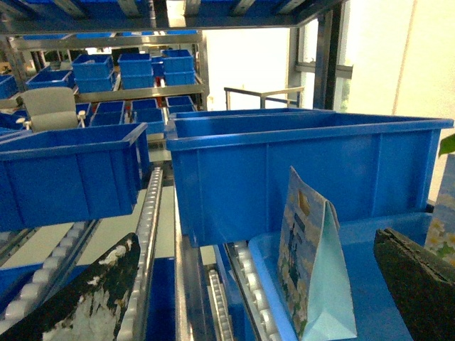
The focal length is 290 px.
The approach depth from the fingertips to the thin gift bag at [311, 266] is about 11.1 cm.
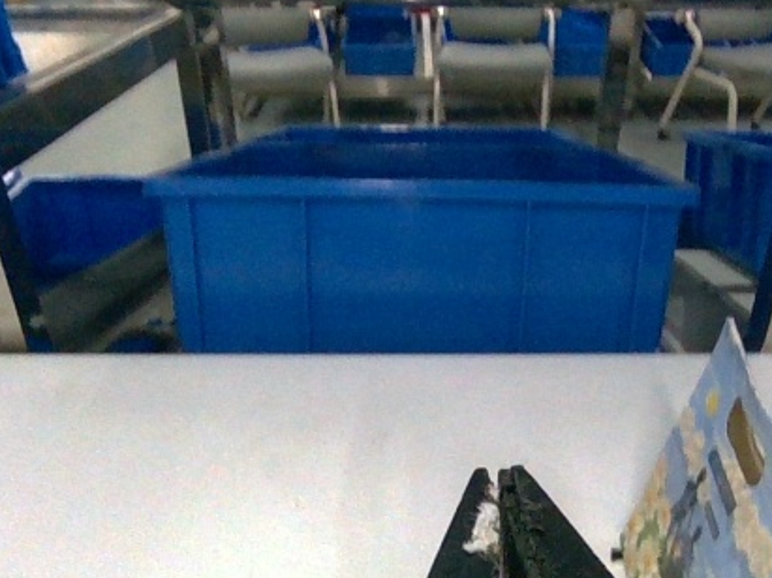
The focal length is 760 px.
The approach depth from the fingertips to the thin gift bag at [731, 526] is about 15.3 cm.
